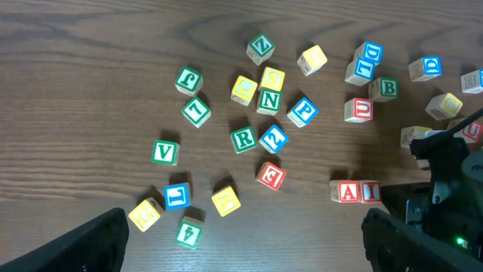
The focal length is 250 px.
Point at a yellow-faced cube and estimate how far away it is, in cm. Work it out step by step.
Location: (274, 75)
Edges: (269, 88), (275, 68)
Size in the image = √((275 - 269)² + (88 - 68)²) = 21 px
True size ≈ 3.1 cm
Depth = focal length × true size / size in the image = 250 × 3.1 / 21 = 36.9 cm
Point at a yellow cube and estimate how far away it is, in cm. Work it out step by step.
Location: (225, 199)
Edges: (220, 190), (232, 211)
Size in the image = √((232 - 220)² + (211 - 190)²) = 24 px
True size ≈ 3.2 cm
Depth = focal length × true size / size in the image = 250 × 3.2 / 24 = 33.3 cm
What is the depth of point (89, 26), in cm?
37.2
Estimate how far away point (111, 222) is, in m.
0.085
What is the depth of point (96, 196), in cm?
34.2
